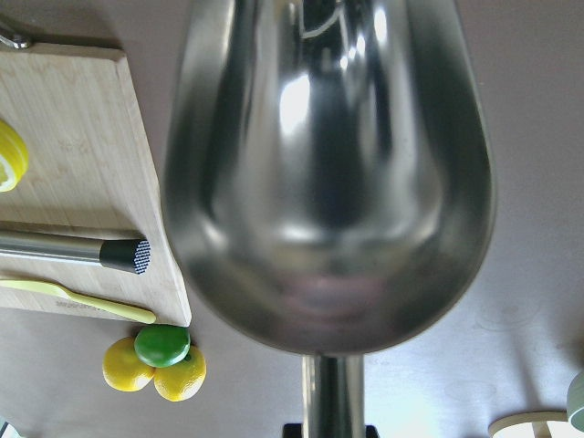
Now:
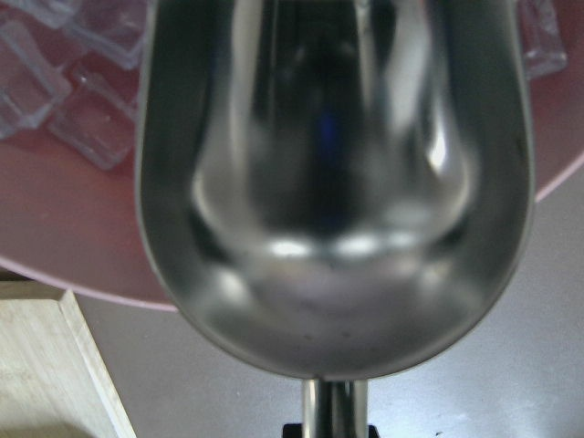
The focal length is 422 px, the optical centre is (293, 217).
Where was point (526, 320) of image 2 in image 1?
[553, 151]
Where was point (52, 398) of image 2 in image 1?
[104, 177]
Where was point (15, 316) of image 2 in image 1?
[77, 76]
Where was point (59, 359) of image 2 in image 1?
[113, 132]
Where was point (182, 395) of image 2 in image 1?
hidden
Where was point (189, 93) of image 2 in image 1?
out of view
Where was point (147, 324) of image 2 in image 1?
hidden
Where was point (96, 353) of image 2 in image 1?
[144, 137]
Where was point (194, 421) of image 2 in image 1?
hidden
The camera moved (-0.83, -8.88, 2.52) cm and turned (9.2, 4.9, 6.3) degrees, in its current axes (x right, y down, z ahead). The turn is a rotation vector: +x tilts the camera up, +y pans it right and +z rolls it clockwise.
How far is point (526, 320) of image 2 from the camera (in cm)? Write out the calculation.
Same point in image 1: (553, 151)
Lens distortion: small
With the camera's turn undone = (553, 151) rotated by (-9.2, -4.9, -6.3) degrees = (497, 196)
Disparity in y = 196 - 320 = -124 px
Pixels from centre = 196 - 217 = -21 px
Depth = (focal length * move down - pixels from centre * move ahead) / disparity = (422 * (-8.88) - (-21) * 2.52) / (-124) = (-3747.36 - (-52.92)) / (-124) = -3694.44 / (-124) = 29.8 cm
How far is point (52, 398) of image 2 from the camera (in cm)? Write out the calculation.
Same point in image 1: (104, 177)
Lens distortion: small
With the camera's turn undone = (104, 177) rotated by (-9.2, -4.9, -6.3) degrees = (59, 269)
Disparity in y = 269 - 398 = -129 px
Pixels from centre = 269 - 217 = 52 px
Depth = (focal length * move down - pixels from centre * move ahead) / disparity = (422 * (-8.88) - 52 * 2.52) / (-129) = (-3747.36 - 131.04) / (-129) = -3878.4 / (-129) = 30.1 cm
